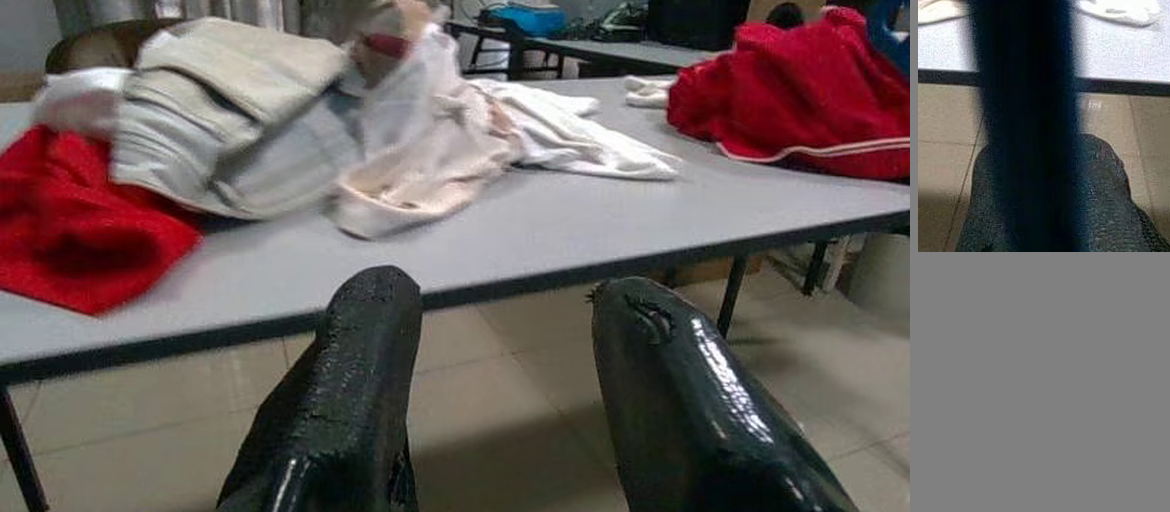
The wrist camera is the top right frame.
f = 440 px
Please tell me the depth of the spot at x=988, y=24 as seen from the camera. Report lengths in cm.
5.1
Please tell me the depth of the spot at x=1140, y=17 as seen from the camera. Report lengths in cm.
54.3
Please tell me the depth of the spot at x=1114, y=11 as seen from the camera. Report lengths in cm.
54.4
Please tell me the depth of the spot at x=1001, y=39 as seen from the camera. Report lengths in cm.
5.1
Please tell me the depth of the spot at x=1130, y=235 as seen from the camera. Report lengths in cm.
6.6
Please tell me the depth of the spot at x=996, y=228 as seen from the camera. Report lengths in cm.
6.6
